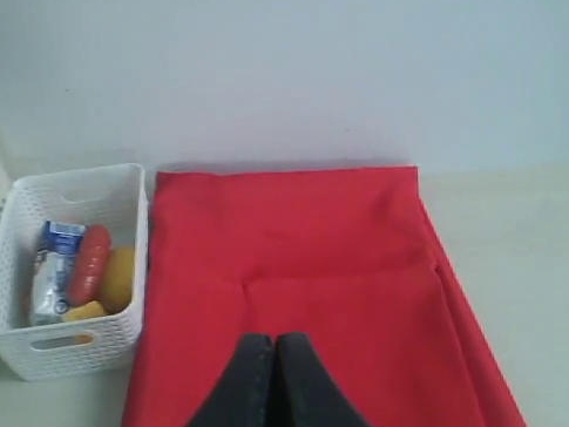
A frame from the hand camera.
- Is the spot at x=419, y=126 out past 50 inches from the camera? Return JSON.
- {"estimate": false}
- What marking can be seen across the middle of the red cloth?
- A crease or fold line runs across the middle of the red cloth.
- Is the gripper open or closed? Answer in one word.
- closed
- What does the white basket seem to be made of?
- white plastic
